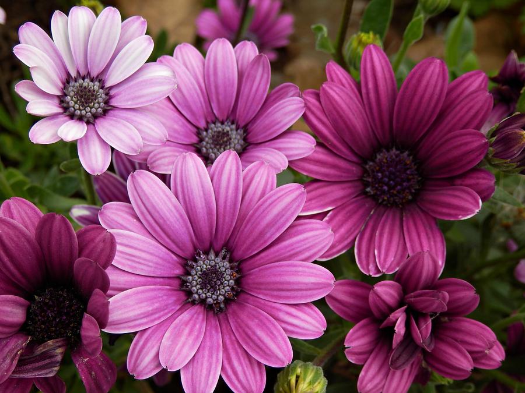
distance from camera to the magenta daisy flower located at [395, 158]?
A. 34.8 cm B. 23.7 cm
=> B
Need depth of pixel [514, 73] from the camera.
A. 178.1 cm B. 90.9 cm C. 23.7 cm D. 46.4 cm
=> C
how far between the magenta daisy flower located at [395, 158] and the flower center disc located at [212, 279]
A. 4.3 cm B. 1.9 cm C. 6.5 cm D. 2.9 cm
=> C
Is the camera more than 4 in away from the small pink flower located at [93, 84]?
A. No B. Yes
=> B
